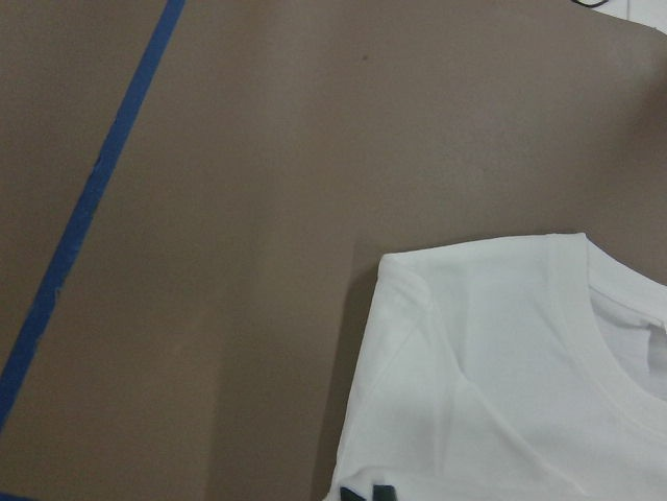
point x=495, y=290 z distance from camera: 28.8 cm
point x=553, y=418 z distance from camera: 27.4 cm
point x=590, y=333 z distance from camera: 29.5 cm
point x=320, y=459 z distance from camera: 24.0 cm
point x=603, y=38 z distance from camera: 36.7 cm
